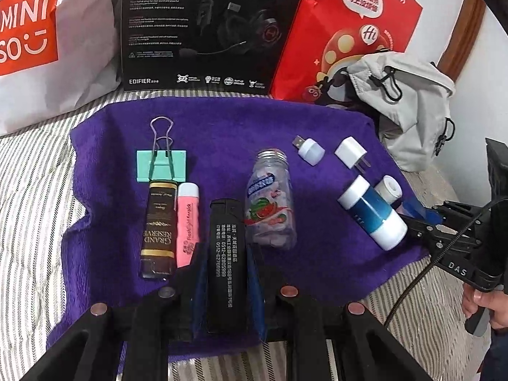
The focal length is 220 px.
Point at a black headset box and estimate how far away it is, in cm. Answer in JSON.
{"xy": [208, 13], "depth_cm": 19.5}
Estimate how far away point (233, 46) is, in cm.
23.8
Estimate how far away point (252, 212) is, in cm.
15.9
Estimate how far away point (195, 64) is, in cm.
25.0
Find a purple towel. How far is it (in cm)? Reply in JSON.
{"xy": [230, 122], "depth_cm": 22.8}
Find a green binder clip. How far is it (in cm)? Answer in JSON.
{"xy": [162, 162], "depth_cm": 17.6}
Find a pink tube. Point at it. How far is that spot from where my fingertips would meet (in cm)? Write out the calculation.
Where the fingertips would meet: pixel (226, 250), depth ≈ 13.1 cm
Pink tube: pixel (187, 218), depth ≈ 15.6 cm
Forward = object depth - fingertip depth = 15.6 - 13.1 = 2.5 cm
Right of the fingertips ≈ -2.8 cm
Down from the fingertips ≈ -1.6 cm
Total distance = √(forward² + right² + down²) = √(2.5² + (-2.8)² + (-1.6)²) = 4.1 cm
